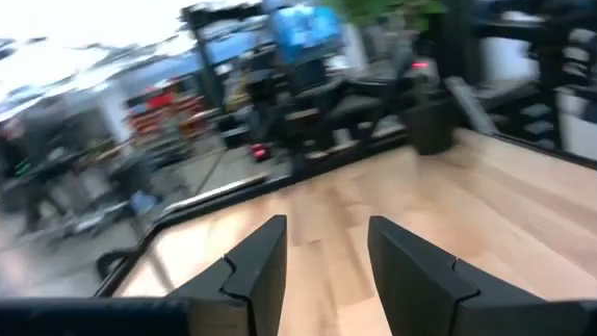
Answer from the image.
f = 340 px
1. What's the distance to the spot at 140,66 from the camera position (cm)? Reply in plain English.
From the lens, the spot at 140,66 is about 326cm away.
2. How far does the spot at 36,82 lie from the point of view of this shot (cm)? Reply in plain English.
The spot at 36,82 lies at roughly 310cm from the camera.
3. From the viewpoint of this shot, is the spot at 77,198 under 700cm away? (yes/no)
Yes.
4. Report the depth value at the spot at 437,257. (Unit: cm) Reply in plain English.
The spot at 437,257 lies at roughly 8cm from the camera.
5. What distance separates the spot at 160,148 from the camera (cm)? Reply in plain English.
The spot at 160,148 appears at a camera distance of 344cm.
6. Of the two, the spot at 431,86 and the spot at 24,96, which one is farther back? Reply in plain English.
Of the pair the spot at 431,86 and the spot at 24,96, the one farther out is the spot at 24,96.
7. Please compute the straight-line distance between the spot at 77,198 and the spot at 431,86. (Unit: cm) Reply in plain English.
The direct distance between the spot at 77,198 and the spot at 431,86 works out to 361cm.
